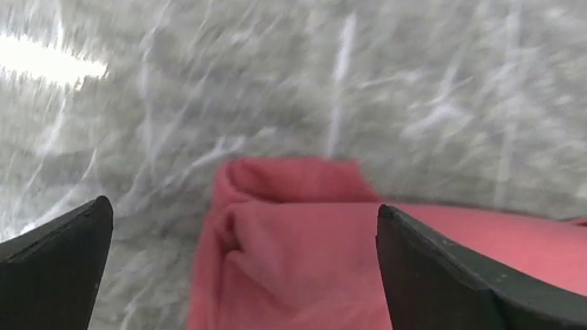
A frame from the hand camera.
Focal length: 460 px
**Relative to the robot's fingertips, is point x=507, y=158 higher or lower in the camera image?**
In the camera image, point x=507, y=158 appears higher than the robot's fingertips.

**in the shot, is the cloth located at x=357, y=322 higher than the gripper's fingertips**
No.

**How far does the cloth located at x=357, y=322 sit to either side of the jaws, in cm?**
Around 5.3 centimeters to the right.

